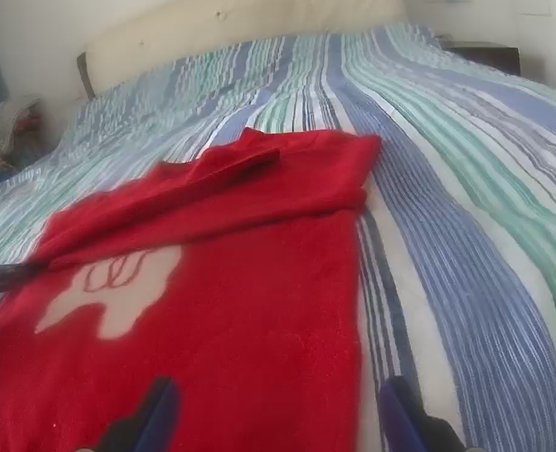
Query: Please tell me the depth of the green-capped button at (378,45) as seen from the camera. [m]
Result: Not in the image
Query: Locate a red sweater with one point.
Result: (223,330)
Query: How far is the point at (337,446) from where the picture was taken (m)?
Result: 0.118
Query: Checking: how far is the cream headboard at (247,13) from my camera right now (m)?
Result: 1.520
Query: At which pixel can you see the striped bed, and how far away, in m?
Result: (545,244), 0.185 metres
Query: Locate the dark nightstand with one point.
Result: (491,53)
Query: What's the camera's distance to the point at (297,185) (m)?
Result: 0.311
